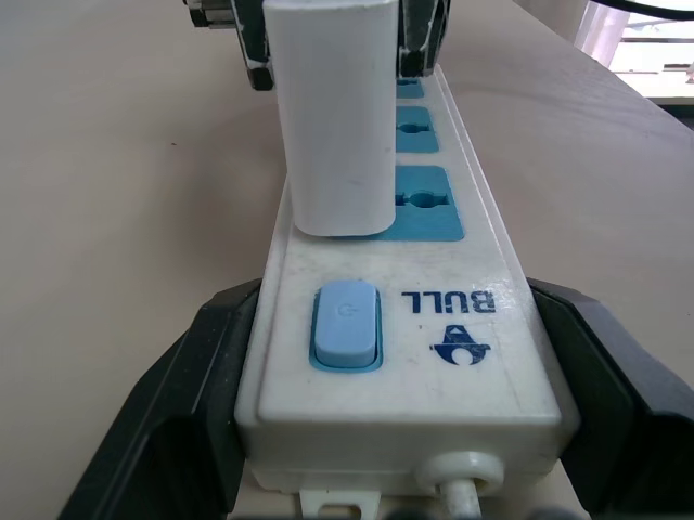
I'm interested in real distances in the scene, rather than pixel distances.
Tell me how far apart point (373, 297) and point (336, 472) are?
0.107 feet

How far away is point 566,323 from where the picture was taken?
7.7cm

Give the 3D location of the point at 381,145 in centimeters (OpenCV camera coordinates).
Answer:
(0.7, -2.3, 8.5)

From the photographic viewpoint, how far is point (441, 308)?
3.33 inches

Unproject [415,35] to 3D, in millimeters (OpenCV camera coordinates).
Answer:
(13, -42, 77)

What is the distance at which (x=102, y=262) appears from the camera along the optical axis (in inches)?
5.41

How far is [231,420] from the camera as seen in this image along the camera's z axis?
0.069m

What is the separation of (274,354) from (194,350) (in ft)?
0.045

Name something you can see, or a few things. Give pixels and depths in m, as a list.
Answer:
- white charger (331, 114): 0.076 m
- power strip (411, 358): 0.076 m

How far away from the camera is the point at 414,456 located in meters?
0.074

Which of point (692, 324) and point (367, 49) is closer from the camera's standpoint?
point (367, 49)

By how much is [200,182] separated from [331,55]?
117mm

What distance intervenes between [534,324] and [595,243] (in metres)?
0.092

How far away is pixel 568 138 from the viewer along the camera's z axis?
0.213m

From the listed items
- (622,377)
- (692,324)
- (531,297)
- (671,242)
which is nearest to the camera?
(622,377)

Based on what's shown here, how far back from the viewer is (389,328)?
0.081m

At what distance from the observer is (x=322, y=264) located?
0.092m

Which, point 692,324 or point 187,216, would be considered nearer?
point 692,324
